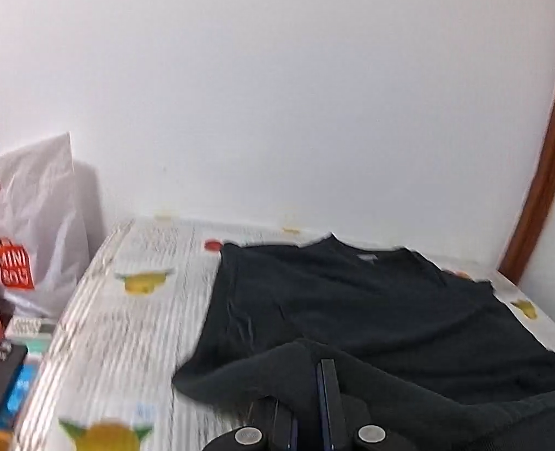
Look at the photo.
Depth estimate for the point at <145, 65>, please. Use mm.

approximately 509 millimetres

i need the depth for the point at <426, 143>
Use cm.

approximately 62.5 centimetres

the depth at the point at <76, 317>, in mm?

approximately 323 millimetres

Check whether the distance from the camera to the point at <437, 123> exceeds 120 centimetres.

no

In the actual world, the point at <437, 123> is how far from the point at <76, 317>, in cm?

approximately 69.4 centimetres

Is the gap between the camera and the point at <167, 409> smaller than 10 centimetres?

no

